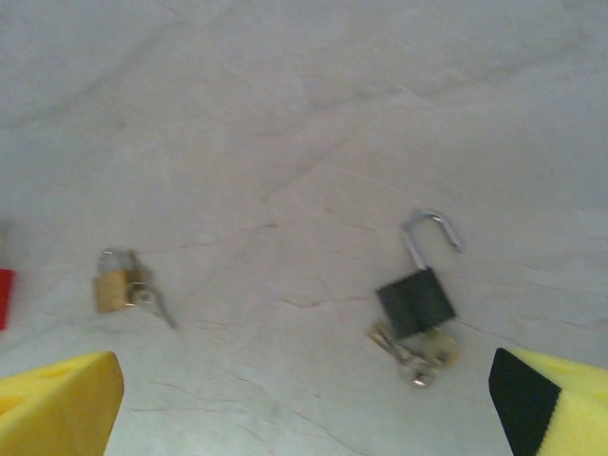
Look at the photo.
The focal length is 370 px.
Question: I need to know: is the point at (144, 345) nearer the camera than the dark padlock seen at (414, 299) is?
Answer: no

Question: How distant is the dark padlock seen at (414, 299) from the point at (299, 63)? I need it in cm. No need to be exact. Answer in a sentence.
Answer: They're about 17cm apart.

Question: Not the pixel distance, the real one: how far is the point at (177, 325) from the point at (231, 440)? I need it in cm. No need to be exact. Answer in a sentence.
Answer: My estimate is 7cm.

